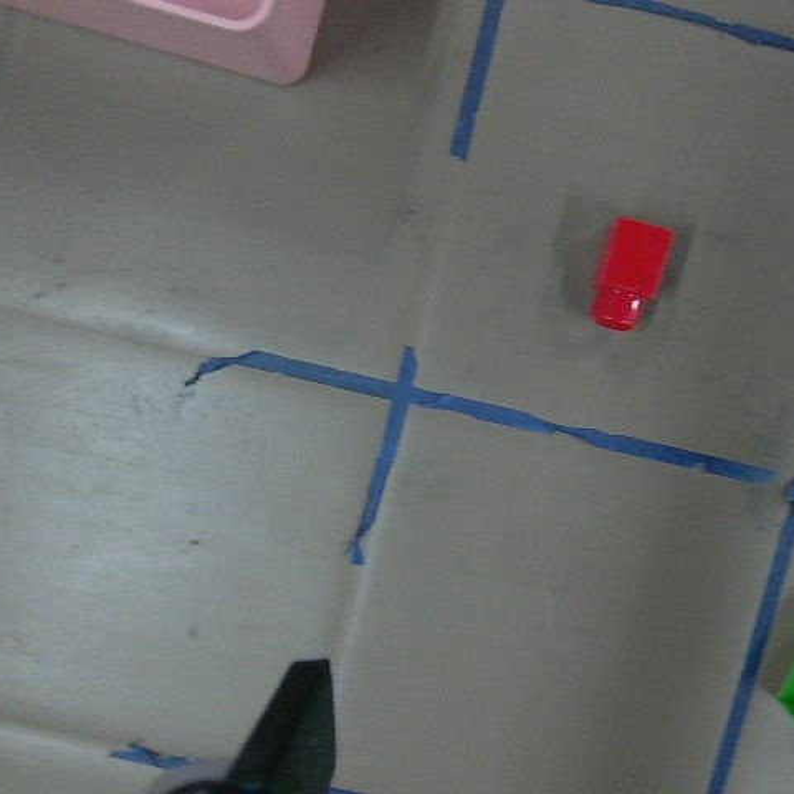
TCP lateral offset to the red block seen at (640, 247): 5.8 cm right
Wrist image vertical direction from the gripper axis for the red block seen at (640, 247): up
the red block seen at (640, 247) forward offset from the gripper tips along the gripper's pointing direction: 25.7 cm
